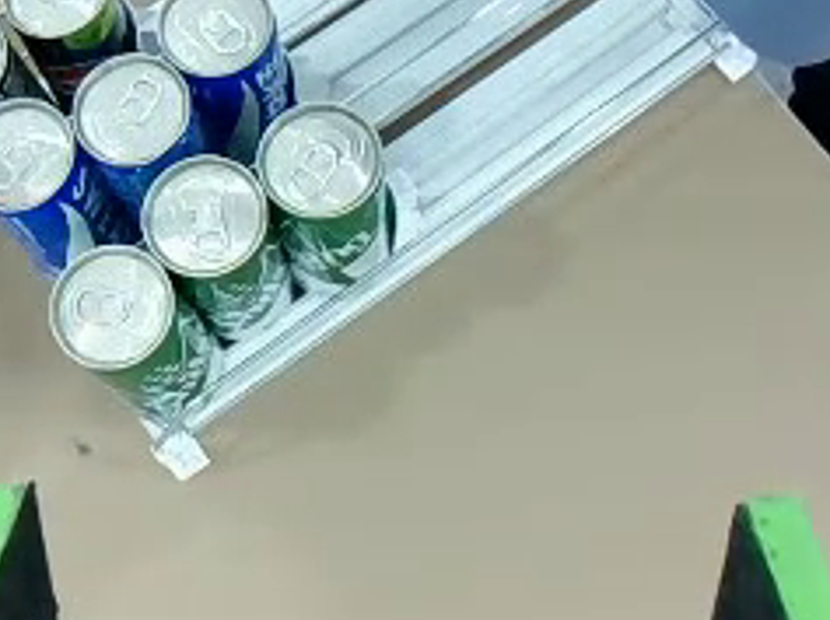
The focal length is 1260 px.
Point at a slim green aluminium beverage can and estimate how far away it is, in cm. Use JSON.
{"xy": [320, 166], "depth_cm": 51.7}
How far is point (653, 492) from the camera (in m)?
0.598
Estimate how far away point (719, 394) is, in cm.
61.4
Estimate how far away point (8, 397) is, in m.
0.632
